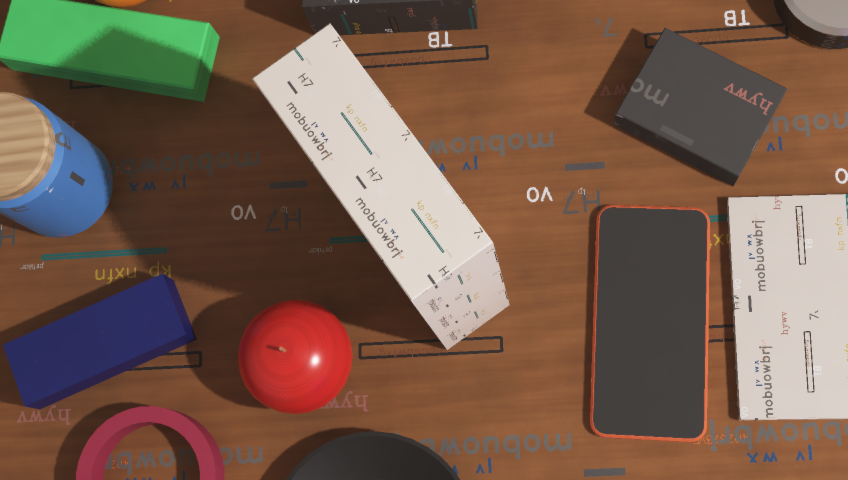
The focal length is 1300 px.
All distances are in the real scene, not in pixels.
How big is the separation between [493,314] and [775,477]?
216 millimetres

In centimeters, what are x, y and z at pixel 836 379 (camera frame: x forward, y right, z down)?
(85.7, 27.3, 9.2)

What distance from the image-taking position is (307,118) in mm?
710

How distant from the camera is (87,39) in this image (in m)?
0.94

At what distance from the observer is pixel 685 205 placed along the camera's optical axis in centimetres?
90.1

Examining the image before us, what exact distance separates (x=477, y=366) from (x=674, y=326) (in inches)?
5.38

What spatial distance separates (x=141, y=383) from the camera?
0.92m

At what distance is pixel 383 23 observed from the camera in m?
0.93

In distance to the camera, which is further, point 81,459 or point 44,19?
point 44,19

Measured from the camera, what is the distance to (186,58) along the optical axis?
927 millimetres

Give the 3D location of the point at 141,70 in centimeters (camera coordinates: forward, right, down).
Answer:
(92.9, -20.3, -12.2)

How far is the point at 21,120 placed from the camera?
835 millimetres

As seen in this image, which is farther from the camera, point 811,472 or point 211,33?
point 211,33

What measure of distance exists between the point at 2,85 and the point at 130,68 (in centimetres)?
11.5

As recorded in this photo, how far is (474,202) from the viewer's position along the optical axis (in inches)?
36.10

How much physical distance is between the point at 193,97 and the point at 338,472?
0.29m

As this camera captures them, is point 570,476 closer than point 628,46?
Yes
